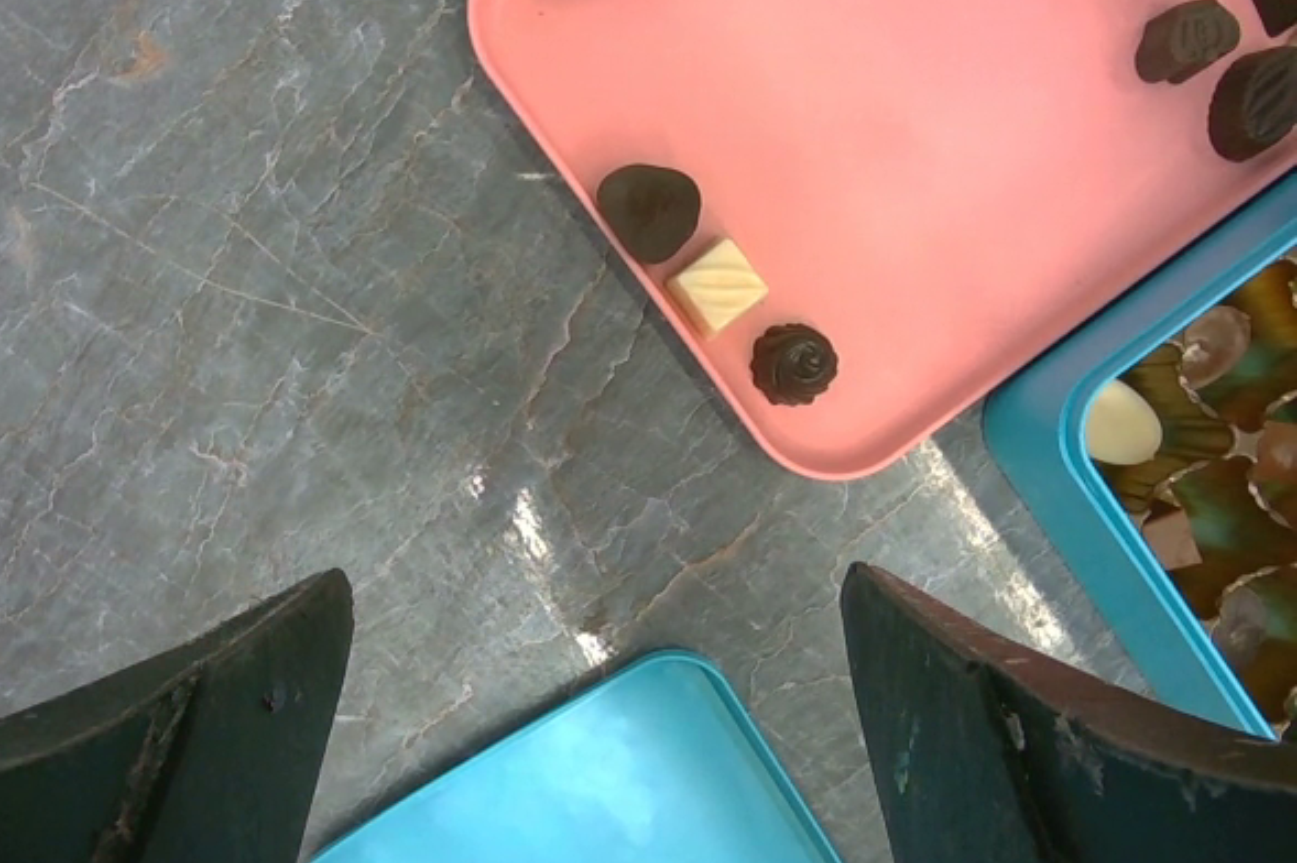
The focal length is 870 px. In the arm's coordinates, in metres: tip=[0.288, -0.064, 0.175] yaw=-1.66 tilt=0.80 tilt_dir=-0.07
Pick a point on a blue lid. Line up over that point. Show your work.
Blue lid: pixel (624, 855)
Going straight down, the gripper lands at: (607, 495)
Error right in the picture ≈ 0.006 m
Error up in the picture ≈ -0.137 m
Picture right, in the arm's axes = (cos(yaw), sin(yaw)) = (cos(-1.66), sin(-1.66)) = (-0.089, -0.996)
Picture up, in the arm's axes = (-sin(yaw), cos(yaw)) = (0.996, -0.089)
Move = error right * picture right + error up * picture up = 0.006 * (-0.089, -0.996) + (-0.137) * (0.996, -0.089) = (-0.137, 0.006) m
Goal = tip + move = (0.288, -0.064) + (-0.137, 0.006) = (0.151, -0.058) m
Distance to move = sqrt((-0.137)^2 + 0.006^2) = 0.137 m
Lined up before the move (within 0.02 m)? 0.137 >= 0.02, so no
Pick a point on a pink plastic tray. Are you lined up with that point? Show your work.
Pink plastic tray: pixel (928, 144)
Going straight down, the gripper lands at: (607, 495)
Error right in the picture ≈ 0.111 m
Error up in the picture ≈ 0.123 m
Picture right, in the arm's axes = (cos(yaw), sin(yaw)) = (cos(-1.66), sin(-1.66)) = (-0.089, -0.996)
Picture up, in the arm's axes = (-sin(yaw), cos(yaw)) = (0.996, -0.089)
Move = error right * picture right + error up * picture up = 0.111 * (-0.089, -0.996) + 0.123 * (0.996, -0.089) = (0.113, -0.122) m
Goal = tip + move = (0.288, -0.064) + (0.113, -0.122) = (0.401, -0.186) m
Distance to move = sqrt(0.113^2 + (-0.122)^2) = 0.166 m
Lined up (within 0.02 m)? 0.166 >= 0.02, so no
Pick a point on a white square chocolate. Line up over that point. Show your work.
White square chocolate: pixel (716, 287)
Going straight down, the gripper lands at: (607, 495)
Error right in the picture ≈ 0.037 m
Error up in the picture ≈ 0.072 m
Picture right, in the arm's axes = (cos(yaw), sin(yaw)) = (cos(-1.66), sin(-1.66)) = (-0.089, -0.996)
Picture up, in the arm's axes = (-sin(yaw), cos(yaw)) = (0.996, -0.089)
Move = error right * picture right + error up * picture up = 0.037 * (-0.089, -0.996) + 0.072 * (0.996, -0.089) = (0.068, -0.043) m
Goal = tip + move = (0.288, -0.064) + (0.068, -0.043) = (0.356, -0.107) m
Distance to move = sqrt(0.068^2 + (-0.043)^2) = 0.080 m
Lined up before the move (within 0.02 m)? 0.080 >= 0.02, so no
